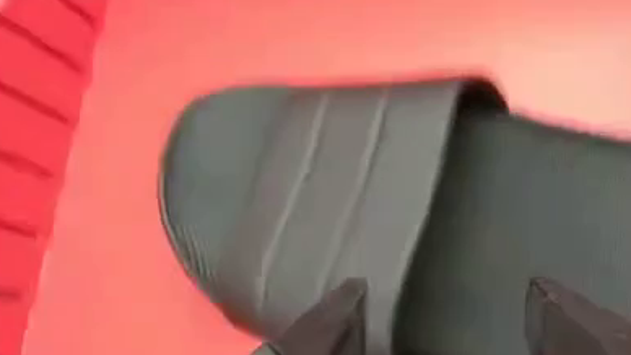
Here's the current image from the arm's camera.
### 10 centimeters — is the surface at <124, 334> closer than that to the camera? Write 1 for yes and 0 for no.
0

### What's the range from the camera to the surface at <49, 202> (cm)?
28.9 centimeters

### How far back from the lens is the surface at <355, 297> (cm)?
9.3 centimeters

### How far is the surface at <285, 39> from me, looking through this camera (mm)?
272 millimeters

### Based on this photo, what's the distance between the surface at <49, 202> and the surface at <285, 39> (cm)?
14.7 centimeters

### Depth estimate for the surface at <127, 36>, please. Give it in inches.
12.5 inches

